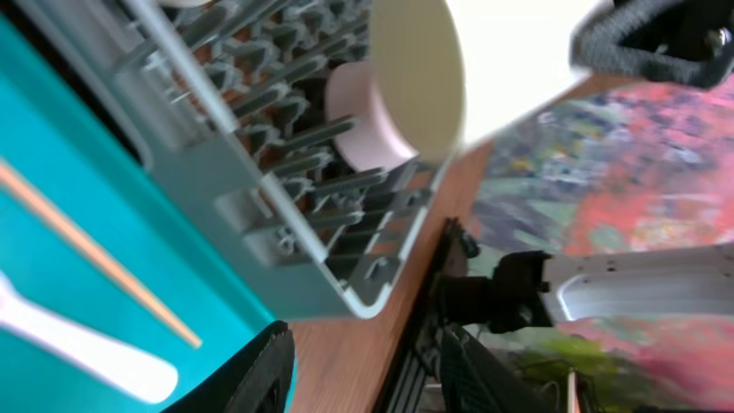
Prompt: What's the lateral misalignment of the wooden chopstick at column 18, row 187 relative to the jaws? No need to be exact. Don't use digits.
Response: left seven inches

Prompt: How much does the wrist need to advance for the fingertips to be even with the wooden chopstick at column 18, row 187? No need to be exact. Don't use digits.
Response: four inches

